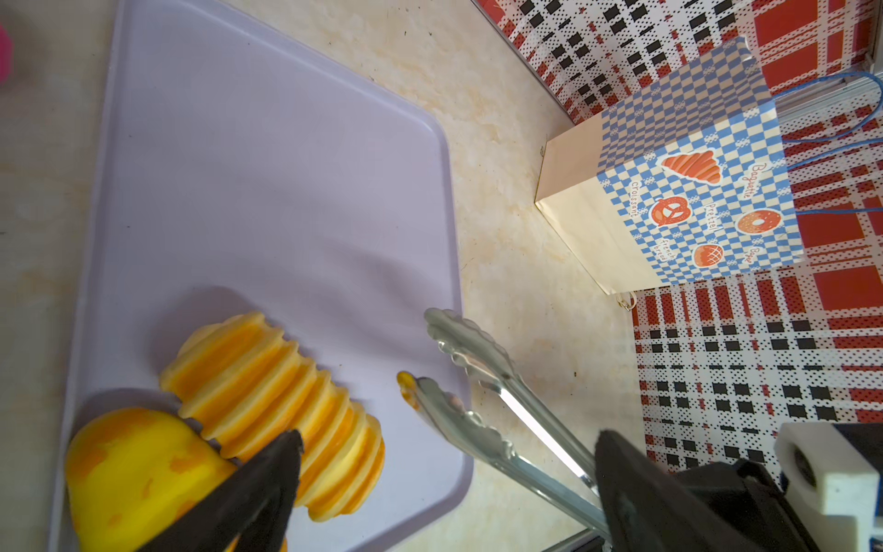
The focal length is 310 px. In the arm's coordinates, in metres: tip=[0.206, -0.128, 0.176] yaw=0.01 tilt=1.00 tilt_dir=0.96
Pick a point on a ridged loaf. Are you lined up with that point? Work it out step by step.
Ridged loaf: at (267, 382)
Where the gripper would land if it went straight down: (300, 412)
Error right in the picture ≈ -0.020 m
Error up in the picture ≈ 0.017 m
Picture right, in the arm's axes = (cos(yaw), sin(yaw)) = (cos(0.01), sin(0.01)) = (1.000, 0.010)
Picture up, in the arm's axes = (-sin(yaw), cos(yaw)) = (-0.010, 1.000)
Move = error right · picture right + error up · picture up = -0.020 · (1.000, 0.010) + 0.017 · (-0.010, 1.000) = (-0.020, 0.017) m
Goal = tip + move = (0.206, -0.128) + (-0.020, 0.017) = (0.186, -0.111) m
Distance to move = √((-0.020)² + 0.017²) = 0.026 m
Lined up (within 0.02 m)? 0.026 ≥ 0.02, so no
